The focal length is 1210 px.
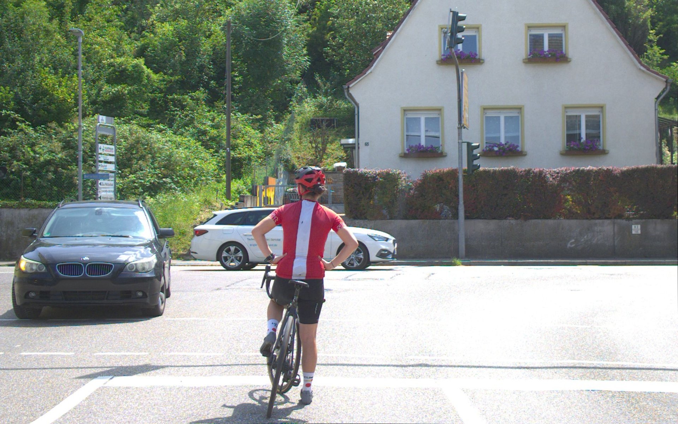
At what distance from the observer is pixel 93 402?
882cm

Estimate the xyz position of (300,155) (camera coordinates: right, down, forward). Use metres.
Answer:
(-1.63, -2.32, 54.46)

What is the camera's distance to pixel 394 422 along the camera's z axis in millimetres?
8131

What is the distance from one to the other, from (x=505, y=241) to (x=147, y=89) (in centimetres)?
2020

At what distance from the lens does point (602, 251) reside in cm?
3306

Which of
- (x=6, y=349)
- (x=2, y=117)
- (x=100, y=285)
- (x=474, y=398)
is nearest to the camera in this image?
(x=474, y=398)

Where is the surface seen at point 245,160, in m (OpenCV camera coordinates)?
(-3.87, -1.97, 51.22)

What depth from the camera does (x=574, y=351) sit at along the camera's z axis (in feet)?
38.8

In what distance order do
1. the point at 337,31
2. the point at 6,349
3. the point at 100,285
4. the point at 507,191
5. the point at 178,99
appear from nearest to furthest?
1. the point at 6,349
2. the point at 100,285
3. the point at 507,191
4. the point at 178,99
5. the point at 337,31

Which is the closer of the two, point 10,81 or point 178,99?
point 10,81

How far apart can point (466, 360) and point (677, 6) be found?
213 ft

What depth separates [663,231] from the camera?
33.0 meters

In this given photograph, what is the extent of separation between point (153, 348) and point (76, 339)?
1.32m

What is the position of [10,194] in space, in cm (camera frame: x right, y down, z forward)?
(-999, -39, 3703)

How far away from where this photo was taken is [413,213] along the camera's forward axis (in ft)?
111

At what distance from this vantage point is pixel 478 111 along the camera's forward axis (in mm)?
38792

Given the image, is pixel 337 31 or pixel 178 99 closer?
pixel 178 99

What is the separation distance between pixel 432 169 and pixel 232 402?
100ft

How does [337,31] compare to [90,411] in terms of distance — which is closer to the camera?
[90,411]

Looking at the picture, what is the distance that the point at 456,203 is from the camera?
1325 inches

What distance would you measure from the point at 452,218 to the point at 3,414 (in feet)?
85.6

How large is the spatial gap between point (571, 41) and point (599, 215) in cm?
1211

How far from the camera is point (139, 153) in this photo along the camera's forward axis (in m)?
38.7
